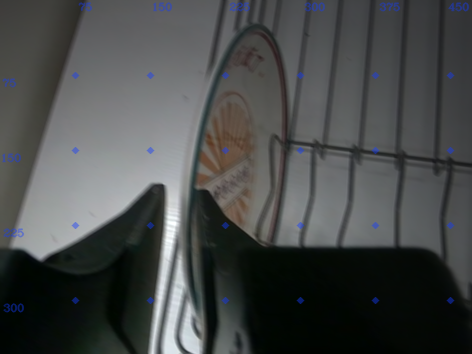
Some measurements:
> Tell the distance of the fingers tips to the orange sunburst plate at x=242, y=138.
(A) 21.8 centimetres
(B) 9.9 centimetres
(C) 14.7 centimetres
B
